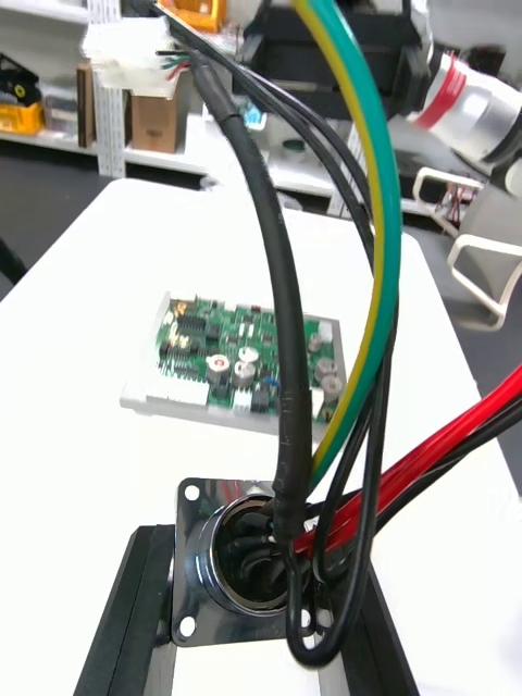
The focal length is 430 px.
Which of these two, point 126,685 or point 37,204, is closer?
point 126,685

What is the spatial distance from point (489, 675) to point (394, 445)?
0.800 ft

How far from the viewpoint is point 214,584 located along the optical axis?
3.48 inches

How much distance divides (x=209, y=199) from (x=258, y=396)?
791mm

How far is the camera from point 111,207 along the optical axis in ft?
3.029

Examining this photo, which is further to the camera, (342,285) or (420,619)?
(342,285)

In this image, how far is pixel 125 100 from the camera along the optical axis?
7.688 feet

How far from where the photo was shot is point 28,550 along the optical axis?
39.1 centimetres

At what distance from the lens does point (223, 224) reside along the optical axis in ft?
3.113

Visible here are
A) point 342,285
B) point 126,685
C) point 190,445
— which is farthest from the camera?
point 342,285

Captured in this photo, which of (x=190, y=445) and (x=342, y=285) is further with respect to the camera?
(x=342, y=285)

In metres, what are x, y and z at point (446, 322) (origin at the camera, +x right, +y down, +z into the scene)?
(0.354, -0.045, 0.797)

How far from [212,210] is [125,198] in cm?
19.8

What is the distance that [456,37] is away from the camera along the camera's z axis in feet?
7.987

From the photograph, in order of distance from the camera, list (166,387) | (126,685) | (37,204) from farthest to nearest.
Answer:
(37,204)
(166,387)
(126,685)

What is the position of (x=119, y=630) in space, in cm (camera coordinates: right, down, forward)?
(-2.5, 5.1, 7.6)

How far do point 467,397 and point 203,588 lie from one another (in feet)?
2.127

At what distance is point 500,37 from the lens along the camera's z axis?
2430 millimetres

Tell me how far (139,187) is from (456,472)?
902 millimetres

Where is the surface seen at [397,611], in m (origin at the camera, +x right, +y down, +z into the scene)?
(0.135, 0.257, 0.408)

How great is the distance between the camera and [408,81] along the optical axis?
289mm

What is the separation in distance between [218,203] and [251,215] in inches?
3.58

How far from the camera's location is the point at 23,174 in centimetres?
237.8
